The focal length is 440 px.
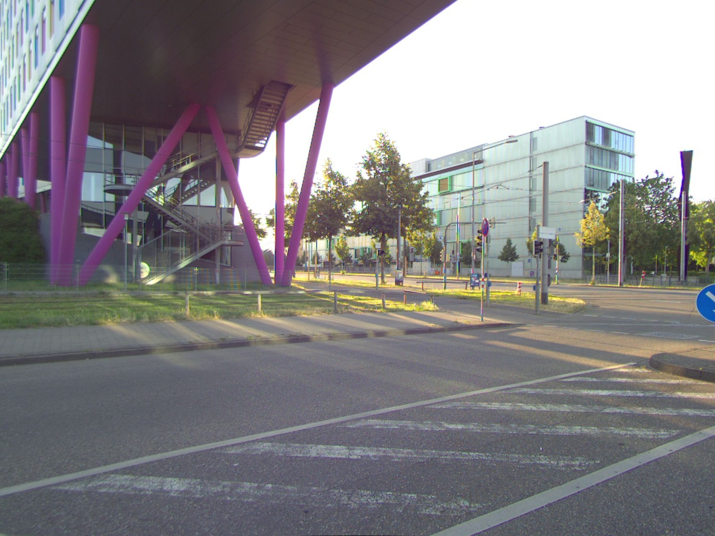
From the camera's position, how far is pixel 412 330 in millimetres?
11698

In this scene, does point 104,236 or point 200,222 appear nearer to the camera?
point 104,236

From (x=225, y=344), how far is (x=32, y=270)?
26.4m

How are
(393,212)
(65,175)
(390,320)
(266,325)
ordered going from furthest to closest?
(393,212) → (65,175) → (390,320) → (266,325)

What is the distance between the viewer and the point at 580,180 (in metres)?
73.8

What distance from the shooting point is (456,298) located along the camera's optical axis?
2224cm

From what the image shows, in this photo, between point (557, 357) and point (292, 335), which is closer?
point (557, 357)

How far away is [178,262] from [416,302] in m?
18.3

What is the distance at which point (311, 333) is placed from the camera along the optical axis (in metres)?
10.4

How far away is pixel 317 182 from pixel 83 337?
41.3 m

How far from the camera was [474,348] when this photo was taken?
8910 millimetres

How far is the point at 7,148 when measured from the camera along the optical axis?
142 ft

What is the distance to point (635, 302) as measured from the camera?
20532mm

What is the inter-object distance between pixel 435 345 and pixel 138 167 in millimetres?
26131

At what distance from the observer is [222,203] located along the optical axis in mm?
36347

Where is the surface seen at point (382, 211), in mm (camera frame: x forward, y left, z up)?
(37574, -2165, 4683)

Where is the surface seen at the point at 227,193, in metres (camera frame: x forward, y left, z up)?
(35.97, 10.59, 5.82)

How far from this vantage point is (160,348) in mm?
8536

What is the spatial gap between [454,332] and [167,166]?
3024 cm

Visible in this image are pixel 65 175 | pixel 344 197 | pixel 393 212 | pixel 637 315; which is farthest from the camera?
pixel 344 197

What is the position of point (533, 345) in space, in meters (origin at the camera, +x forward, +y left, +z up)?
(9.32, -3.73, -1.58)

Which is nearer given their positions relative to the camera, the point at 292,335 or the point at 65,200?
the point at 292,335

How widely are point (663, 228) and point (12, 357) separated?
75.2 metres
